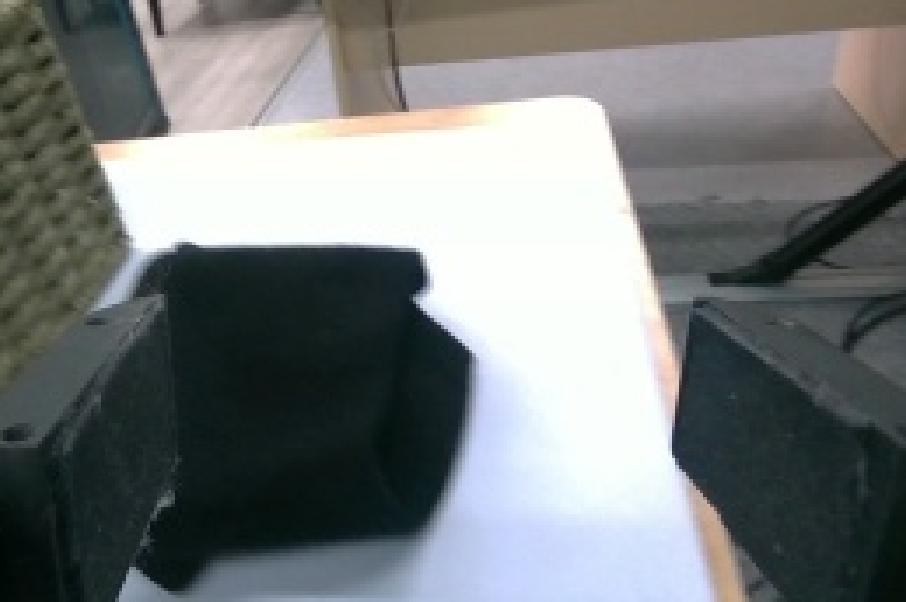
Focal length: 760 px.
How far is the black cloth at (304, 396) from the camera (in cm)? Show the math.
Actual span ≈ 8.3 cm
Endpoints: (304, 246), (304, 544)
Apparent span = 544 − 246 = 298 px
Depth = focal length × actual span / apparent span = 760 × 8.3 / 298 = 21.2 cm
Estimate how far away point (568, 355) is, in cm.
25.1
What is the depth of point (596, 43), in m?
1.457
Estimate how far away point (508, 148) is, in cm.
38.4
